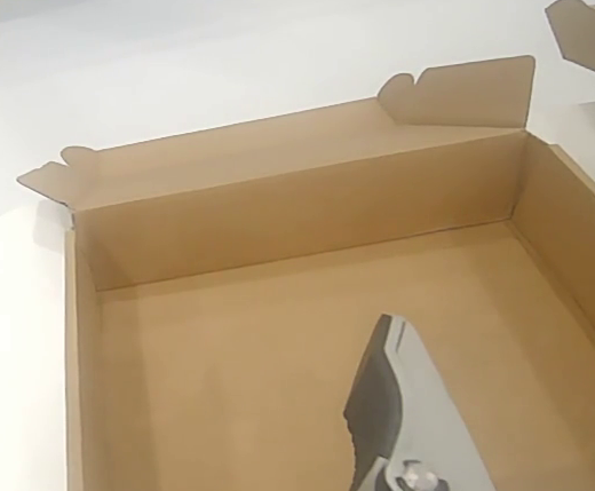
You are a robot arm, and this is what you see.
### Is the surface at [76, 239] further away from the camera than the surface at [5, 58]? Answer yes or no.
no

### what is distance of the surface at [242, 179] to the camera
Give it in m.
approx. 0.39 meters

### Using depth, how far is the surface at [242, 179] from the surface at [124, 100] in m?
approx. 1.75 meters

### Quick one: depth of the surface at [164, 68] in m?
approx. 2.11 meters

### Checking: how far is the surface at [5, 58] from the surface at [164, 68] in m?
approx. 0.77 meters

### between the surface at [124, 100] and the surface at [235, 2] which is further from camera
the surface at [235, 2]

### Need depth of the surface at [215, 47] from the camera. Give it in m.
approx. 2.19 meters

